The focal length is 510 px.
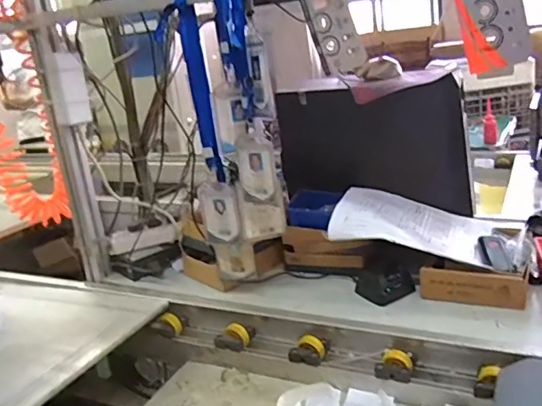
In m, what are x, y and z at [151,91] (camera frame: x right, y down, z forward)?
(-0.293, -0.279, 1.289)

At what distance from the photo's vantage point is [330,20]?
2.274 feet

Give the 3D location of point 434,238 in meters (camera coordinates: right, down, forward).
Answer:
(0.306, 0.066, 0.931)

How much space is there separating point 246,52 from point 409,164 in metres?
0.426

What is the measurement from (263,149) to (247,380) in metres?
0.386

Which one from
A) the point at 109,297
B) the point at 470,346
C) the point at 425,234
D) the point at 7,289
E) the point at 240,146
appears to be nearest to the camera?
the point at 470,346

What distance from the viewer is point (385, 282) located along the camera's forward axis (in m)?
0.875

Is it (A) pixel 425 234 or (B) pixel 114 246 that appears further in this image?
(B) pixel 114 246

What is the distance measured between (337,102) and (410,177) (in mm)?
215

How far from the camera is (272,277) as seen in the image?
103.2 cm

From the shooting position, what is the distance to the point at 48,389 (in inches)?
31.49

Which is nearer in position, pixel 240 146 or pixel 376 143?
pixel 240 146

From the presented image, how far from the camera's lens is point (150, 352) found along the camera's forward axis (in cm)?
98.7

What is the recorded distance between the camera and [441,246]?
90.8 centimetres

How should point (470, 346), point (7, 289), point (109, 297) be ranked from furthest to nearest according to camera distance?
point (7, 289)
point (109, 297)
point (470, 346)

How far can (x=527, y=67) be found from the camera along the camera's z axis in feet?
7.668

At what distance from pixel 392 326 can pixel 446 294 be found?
0.394 feet

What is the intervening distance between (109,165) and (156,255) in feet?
0.945

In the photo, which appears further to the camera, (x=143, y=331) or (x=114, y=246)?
(x=114, y=246)

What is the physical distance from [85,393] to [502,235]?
86.7 cm

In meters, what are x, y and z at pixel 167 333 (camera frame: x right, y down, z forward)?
(-0.182, 0.233, 0.969)

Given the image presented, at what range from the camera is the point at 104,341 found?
0.911m

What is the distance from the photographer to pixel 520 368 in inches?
26.74
